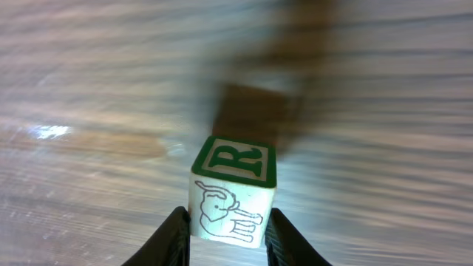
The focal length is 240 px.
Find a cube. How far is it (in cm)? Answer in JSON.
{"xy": [232, 185], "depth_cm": 8.0}
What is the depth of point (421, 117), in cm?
8.6
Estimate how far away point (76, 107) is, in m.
0.113
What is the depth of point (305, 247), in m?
0.063
